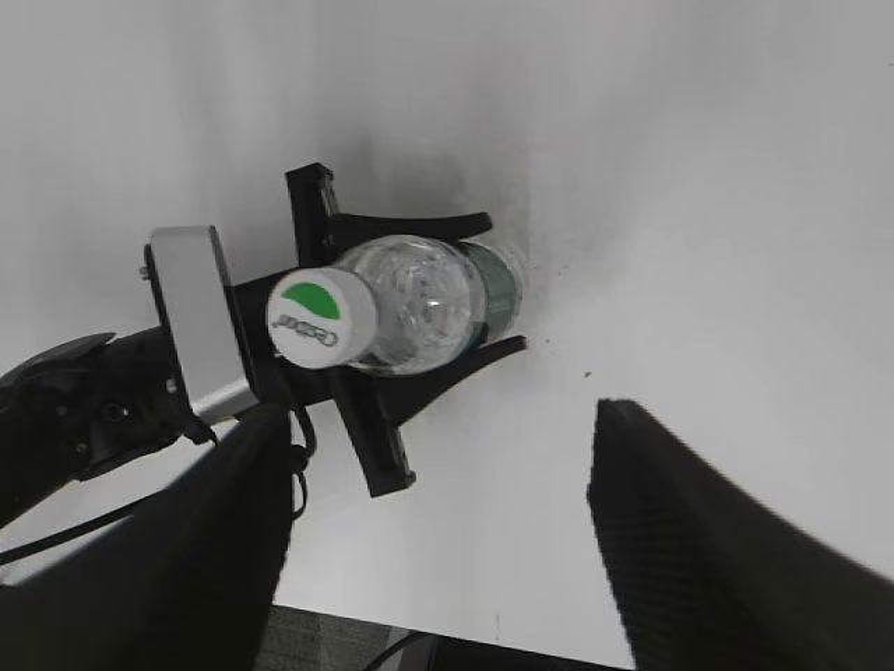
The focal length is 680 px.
### Now determine: the bottle or the white cap, which is farther from the camera?
the bottle

### I want to know how far the bottle near (405, 301) is from the white cap near (321, 308).
53 mm

### I'm curious how wide the white cap is.
34 mm

